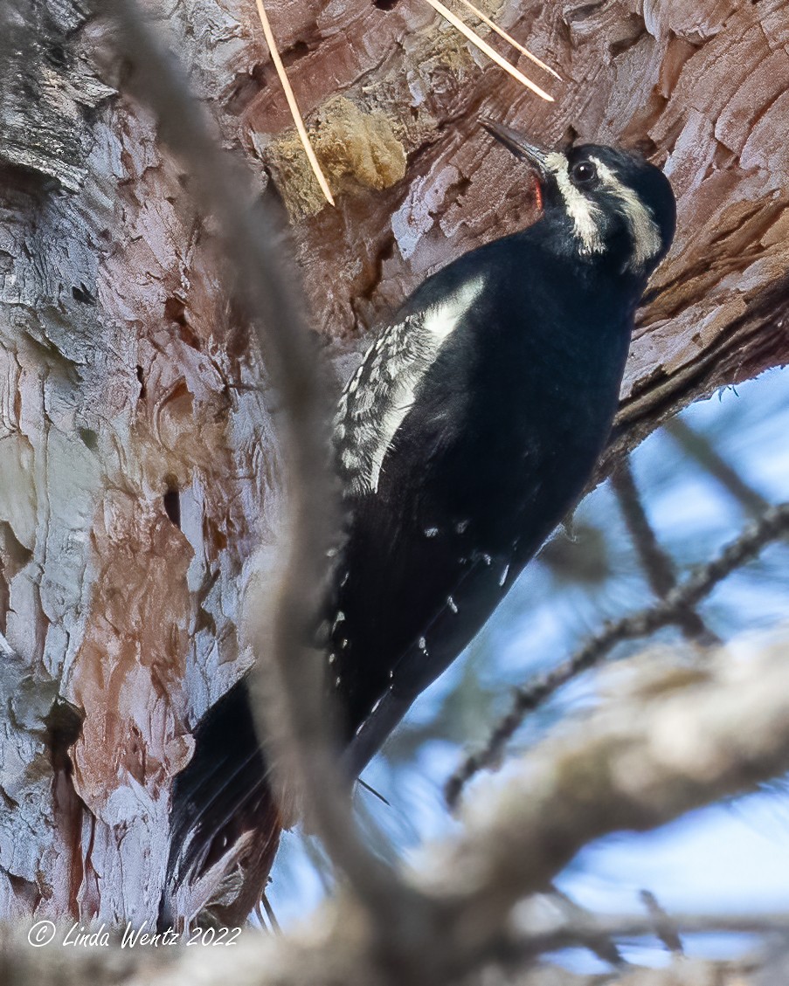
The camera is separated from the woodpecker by 0.38 m.
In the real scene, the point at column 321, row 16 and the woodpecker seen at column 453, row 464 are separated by 0.12 m, point to point.
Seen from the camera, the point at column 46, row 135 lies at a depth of 0.37 m.
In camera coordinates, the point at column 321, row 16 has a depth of 0.38 m.
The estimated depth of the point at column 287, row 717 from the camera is 0.36 m.
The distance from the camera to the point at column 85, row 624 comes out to 0.37 m.
